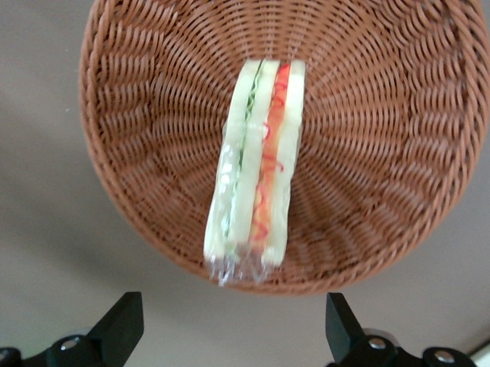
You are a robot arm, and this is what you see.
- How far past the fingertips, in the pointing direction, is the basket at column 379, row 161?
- 4.6 in
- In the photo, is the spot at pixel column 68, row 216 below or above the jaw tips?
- above
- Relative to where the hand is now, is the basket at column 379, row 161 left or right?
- right
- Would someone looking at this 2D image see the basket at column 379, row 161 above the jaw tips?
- yes
